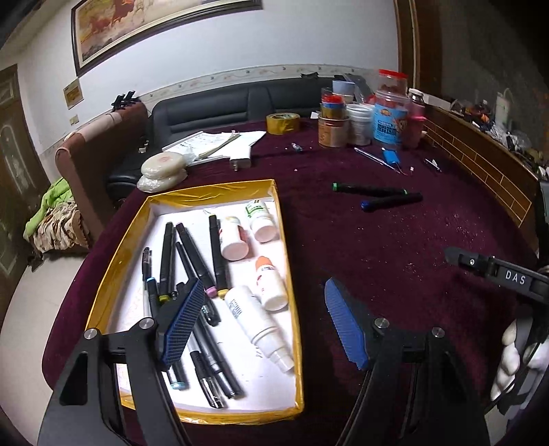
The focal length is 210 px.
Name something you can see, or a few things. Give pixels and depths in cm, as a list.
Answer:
- tape roll (283,122): 58.8 cm
- yellow-edged box (113,264): 23.0 cm

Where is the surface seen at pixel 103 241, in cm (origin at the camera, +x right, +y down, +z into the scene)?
(-31.1, 2.9, 32.2)

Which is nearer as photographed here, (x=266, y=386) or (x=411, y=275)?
(x=266, y=386)

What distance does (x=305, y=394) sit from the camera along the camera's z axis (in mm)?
143

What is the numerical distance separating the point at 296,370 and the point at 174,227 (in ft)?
0.900

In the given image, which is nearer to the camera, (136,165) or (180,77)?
(136,165)

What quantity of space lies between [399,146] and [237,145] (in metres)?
0.457

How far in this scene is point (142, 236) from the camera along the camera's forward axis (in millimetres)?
307

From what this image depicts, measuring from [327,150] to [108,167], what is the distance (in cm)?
139.5

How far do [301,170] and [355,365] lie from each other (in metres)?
0.368

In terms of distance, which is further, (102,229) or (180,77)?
(180,77)

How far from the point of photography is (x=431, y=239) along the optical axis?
25.7 cm

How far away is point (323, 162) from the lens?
0.452 metres

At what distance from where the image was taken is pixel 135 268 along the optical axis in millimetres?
267

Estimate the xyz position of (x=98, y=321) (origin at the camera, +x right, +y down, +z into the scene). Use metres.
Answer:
(-0.198, 0.114, 0.175)

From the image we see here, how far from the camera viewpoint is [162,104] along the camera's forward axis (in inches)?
54.07

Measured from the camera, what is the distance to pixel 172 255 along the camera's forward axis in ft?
0.913

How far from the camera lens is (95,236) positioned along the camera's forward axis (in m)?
1.185
